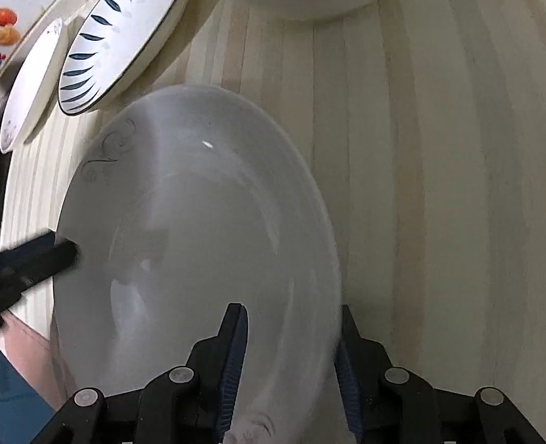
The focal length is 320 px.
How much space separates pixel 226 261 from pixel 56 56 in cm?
34.6

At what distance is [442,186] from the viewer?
0.132 m

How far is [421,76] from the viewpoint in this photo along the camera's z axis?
139 millimetres

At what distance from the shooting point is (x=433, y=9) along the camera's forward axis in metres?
0.138

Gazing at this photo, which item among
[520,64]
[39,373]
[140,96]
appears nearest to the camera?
[520,64]

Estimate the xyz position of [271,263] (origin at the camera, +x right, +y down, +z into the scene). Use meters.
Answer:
(-0.001, 0.019, 0.146)

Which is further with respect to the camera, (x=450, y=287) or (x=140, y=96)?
(x=140, y=96)

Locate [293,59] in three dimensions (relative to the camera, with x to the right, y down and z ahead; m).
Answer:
(0.011, -0.095, 0.173)

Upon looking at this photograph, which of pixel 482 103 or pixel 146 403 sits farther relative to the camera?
pixel 482 103

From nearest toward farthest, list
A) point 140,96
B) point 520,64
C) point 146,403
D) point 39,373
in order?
point 146,403 → point 520,64 → point 140,96 → point 39,373

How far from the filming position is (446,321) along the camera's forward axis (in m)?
0.124

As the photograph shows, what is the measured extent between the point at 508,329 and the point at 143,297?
0.659 ft

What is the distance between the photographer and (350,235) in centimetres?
14.9

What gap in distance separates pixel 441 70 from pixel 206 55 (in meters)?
0.154

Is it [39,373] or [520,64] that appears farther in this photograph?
[39,373]

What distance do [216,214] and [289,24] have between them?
0.417 ft

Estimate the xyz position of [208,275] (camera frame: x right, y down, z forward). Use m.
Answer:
(-0.034, 0.028, 0.165)

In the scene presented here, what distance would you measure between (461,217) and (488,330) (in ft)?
0.173

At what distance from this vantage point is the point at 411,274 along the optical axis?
13.4cm

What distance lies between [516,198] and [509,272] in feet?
0.109

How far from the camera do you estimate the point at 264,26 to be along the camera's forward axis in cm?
18.5

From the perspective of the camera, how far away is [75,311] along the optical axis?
0.190 meters

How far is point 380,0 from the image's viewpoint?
15.1 cm
